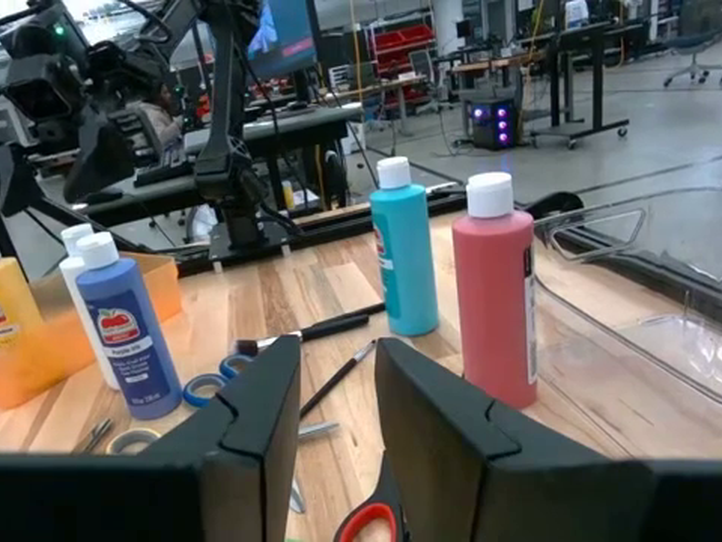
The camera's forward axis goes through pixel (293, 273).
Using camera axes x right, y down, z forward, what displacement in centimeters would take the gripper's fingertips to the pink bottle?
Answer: 11.3, -4.7, 18.9
